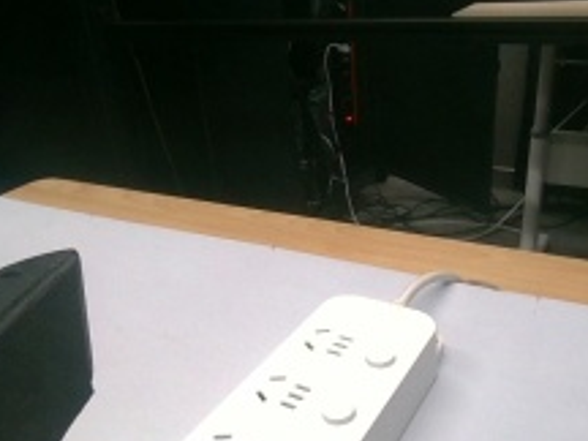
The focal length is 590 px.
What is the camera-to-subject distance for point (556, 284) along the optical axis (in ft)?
1.395

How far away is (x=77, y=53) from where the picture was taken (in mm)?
1278

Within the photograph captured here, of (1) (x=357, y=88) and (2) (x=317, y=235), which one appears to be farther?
(1) (x=357, y=88)

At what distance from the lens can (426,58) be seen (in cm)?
194.7

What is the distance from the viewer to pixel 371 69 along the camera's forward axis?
2.150 metres

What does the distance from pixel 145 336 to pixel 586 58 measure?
5.779 ft

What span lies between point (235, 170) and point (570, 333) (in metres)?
1.492

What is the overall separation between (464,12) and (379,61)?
942 mm

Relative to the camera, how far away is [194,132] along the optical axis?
1721 mm

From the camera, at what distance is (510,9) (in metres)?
1.128

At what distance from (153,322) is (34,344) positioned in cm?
32.4

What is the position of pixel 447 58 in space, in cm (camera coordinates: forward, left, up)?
(187.6, -48.6, 51.1)

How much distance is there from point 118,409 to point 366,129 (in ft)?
6.679

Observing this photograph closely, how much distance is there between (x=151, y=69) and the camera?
5.347 feet

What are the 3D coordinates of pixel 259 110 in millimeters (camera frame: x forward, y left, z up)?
(1713, 98, 317)

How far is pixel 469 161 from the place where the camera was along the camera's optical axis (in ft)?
6.276

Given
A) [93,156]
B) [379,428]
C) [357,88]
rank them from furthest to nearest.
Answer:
[357,88], [93,156], [379,428]

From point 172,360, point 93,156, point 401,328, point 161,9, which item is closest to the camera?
point 401,328

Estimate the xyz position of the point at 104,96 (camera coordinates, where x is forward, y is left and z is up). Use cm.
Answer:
(135.8, 43.2, 28.2)

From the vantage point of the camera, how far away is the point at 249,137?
1.743 m

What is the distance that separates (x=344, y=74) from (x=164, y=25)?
102.6 cm

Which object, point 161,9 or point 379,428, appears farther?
point 161,9
